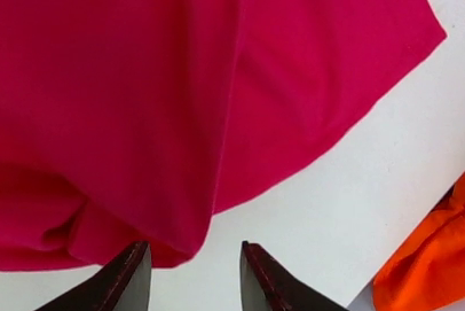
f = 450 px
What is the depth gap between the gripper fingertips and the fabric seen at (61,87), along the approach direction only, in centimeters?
5.6 cm
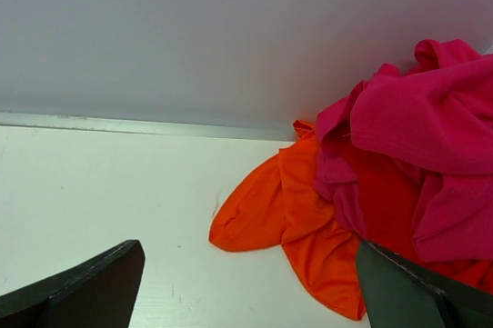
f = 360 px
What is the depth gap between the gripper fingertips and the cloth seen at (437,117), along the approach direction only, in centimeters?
16.1 cm
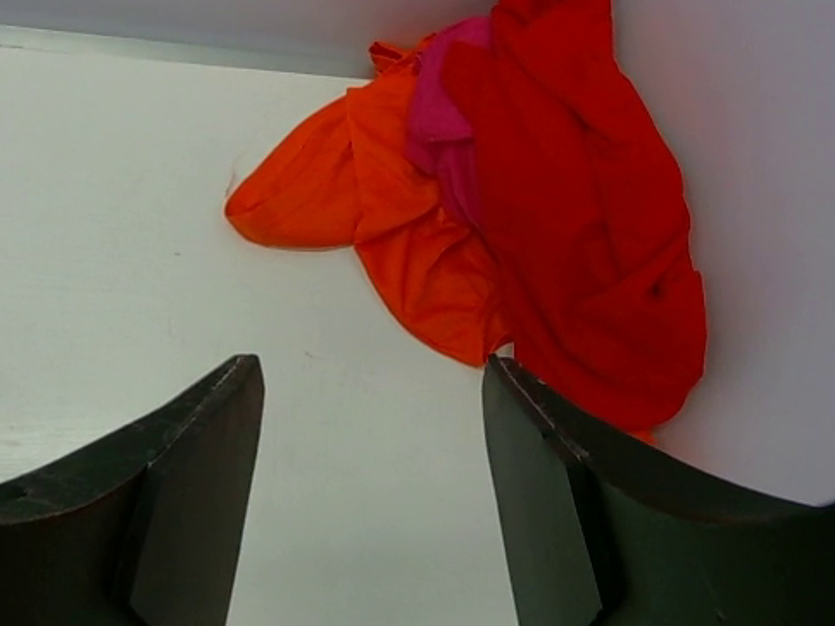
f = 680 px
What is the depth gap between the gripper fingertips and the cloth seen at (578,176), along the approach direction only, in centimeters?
26.0 cm
